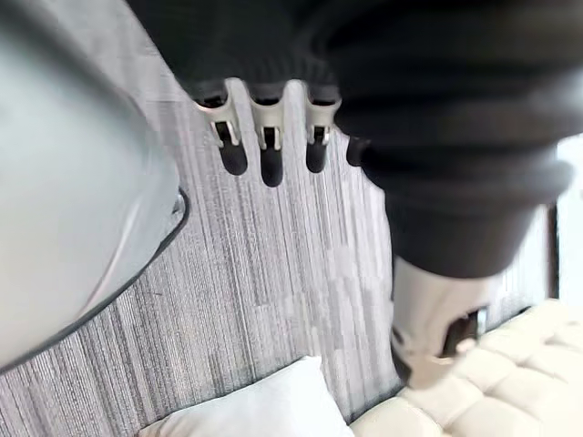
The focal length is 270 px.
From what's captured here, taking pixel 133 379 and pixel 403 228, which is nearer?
pixel 403 228

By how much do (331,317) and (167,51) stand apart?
0.75 m

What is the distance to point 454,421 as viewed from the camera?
70.2 cm

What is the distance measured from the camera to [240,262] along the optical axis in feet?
2.03

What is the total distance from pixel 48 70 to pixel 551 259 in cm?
200.2

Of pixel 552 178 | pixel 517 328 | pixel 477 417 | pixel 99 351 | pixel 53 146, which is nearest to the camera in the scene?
pixel 552 178

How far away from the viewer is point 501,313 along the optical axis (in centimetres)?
126.9

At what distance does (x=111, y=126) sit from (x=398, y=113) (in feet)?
0.43

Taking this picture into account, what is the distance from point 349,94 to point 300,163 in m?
0.63

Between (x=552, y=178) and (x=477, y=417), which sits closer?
(x=552, y=178)

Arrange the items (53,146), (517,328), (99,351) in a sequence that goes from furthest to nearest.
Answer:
(517,328)
(99,351)
(53,146)

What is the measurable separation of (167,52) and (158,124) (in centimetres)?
50.3

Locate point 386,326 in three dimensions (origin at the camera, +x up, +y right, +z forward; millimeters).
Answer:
(-322, 279, 881)

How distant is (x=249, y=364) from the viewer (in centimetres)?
64.2

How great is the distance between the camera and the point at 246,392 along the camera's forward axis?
0.59 m

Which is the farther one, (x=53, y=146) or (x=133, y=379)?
(x=133, y=379)

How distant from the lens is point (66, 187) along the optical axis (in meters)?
0.11

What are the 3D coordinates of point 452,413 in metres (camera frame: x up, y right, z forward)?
(-0.497, 0.404, 0.727)

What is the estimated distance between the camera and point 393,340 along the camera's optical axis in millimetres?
97

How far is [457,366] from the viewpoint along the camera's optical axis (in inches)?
35.37

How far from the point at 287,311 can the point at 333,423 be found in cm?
24.8

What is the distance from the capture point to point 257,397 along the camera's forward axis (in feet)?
1.89

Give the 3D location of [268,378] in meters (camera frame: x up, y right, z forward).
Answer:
(-0.348, -0.071, 0.629)
